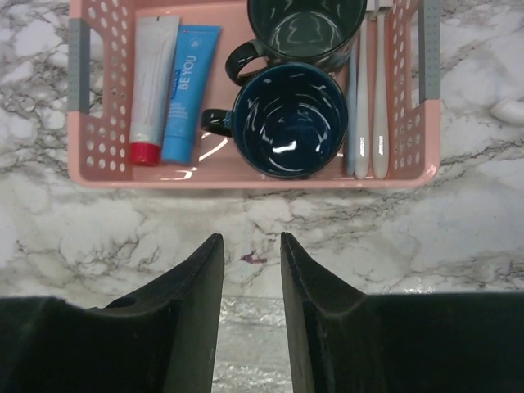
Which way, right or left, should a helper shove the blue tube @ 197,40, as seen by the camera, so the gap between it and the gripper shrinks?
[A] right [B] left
[A] right
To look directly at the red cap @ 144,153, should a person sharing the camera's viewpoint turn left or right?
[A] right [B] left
[B] left
